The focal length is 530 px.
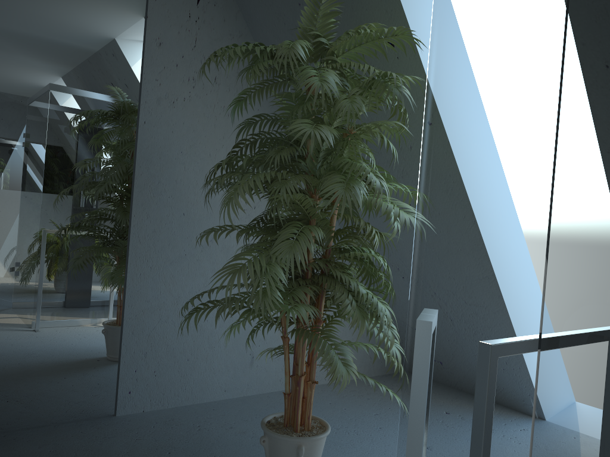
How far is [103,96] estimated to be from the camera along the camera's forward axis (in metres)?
2.64

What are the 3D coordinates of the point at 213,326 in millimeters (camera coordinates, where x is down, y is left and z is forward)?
(569, 531, 3067)

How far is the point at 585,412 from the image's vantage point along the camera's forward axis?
434mm

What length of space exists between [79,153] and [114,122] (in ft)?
0.78

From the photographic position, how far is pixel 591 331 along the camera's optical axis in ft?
1.42

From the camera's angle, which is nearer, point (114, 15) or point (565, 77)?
point (565, 77)

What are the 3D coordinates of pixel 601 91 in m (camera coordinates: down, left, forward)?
(-0.11, -0.24, 0.43)

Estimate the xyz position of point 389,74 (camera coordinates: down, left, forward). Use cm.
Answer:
(-49, -27, 169)

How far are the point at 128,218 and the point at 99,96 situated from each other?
63cm

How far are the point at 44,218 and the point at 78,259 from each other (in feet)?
0.85

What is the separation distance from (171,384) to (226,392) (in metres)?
0.36

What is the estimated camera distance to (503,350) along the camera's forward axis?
1.49 feet

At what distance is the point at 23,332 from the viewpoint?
2.48 m

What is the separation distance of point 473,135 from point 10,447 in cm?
255

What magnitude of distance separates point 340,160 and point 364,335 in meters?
2.24

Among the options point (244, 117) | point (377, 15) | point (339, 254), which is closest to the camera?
point (339, 254)

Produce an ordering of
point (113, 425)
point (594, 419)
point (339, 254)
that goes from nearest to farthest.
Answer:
point (594, 419) < point (339, 254) < point (113, 425)

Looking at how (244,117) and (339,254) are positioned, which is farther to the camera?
(244,117)

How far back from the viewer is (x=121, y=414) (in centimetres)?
277

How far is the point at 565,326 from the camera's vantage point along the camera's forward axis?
440 mm

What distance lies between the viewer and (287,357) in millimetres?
2124

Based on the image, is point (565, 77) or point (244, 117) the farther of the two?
point (244, 117)

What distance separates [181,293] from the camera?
2937 millimetres
